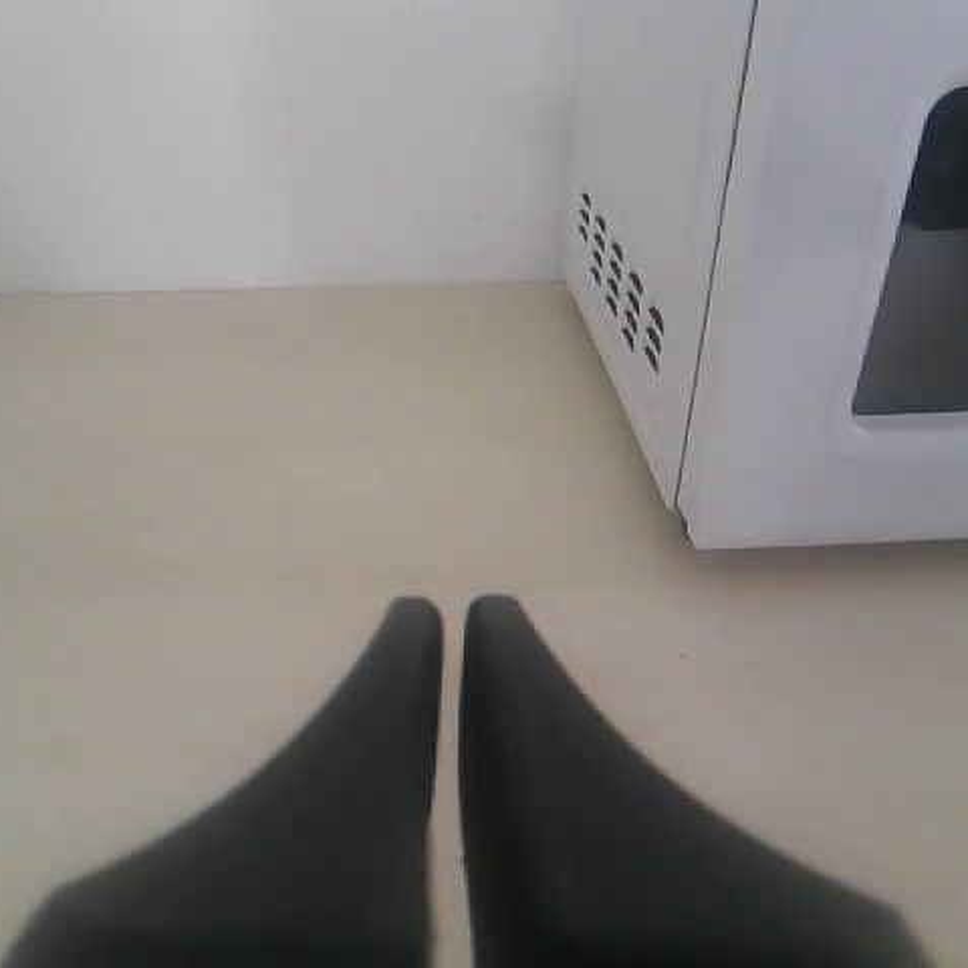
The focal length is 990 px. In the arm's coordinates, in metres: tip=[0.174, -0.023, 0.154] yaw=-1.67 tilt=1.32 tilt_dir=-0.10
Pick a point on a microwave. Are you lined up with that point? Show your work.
Microwave: at (839, 251)
Where the gripper would land, going straight down: below the picture
Gap right in the picture ≈ 0.122 m
Gap up in the picture ≈ 0.227 m
Picture right, in the arm's axes = (cos(yaw), sin(yaw)) = (cos(-1.67), sin(-1.67)) = (-0.099, -0.995)
Picture up, in the arm's axes = (-sin(yaw), cos(yaw)) = (0.995, -0.099)
Move = gap right × picture right + gap up × picture up = 0.122 × (-0.099, -0.995) + 0.227 × (0.995, -0.099) = (0.214, -0.144) m
Target = tip + move = (0.174, -0.023) + (0.214, -0.144) = (0.388, -0.167) m
Length of the move = √(0.214² + (-0.144)²) = 0.258 m
Lined up (within 0.02 m)? 0.258 ≥ 0.02, so no
